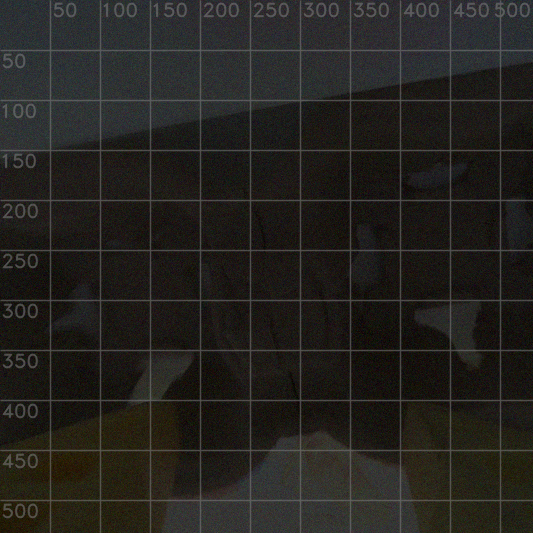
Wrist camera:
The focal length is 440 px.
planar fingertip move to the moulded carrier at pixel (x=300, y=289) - right 0.2 cm, up 1.5 cm
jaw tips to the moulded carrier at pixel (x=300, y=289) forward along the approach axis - 3.1 cm
